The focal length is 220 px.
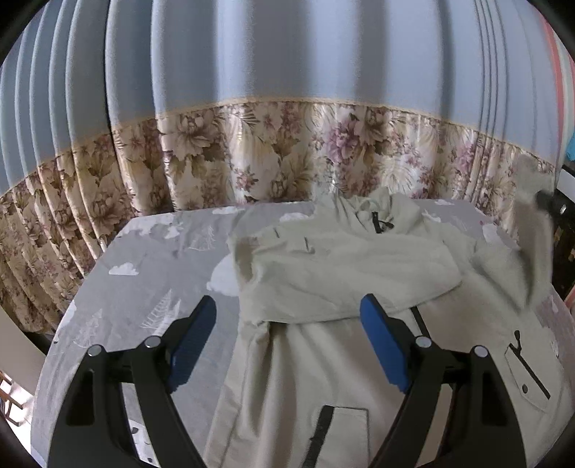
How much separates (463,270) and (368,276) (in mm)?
201

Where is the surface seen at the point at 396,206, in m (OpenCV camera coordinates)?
(0.241, -0.060, 0.449)

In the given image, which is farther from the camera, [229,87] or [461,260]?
[229,87]

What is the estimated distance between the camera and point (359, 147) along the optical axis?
54.8cm

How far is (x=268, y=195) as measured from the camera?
0.56 meters

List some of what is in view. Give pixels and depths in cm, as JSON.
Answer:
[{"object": "blue curtain", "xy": [271, 51], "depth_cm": 36.8}, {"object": "grey sheet", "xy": [148, 272], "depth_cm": 33.5}, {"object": "pale beige zip-up jacket", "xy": [341, 266], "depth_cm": 31.2}]

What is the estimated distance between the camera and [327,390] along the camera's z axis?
180mm

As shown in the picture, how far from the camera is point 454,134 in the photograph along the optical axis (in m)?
0.54

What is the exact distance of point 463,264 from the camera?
321 mm

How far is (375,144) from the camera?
60.0 cm

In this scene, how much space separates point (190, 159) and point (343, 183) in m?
0.41

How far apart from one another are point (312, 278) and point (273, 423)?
191 millimetres

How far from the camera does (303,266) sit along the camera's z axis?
32.2cm

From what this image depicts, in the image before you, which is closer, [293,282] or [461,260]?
[293,282]

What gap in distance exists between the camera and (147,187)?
20.36 inches

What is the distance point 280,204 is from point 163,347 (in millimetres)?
472

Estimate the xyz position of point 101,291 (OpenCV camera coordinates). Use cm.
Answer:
(-33.7, 10.3, 28.8)

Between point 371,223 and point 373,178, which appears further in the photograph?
point 373,178
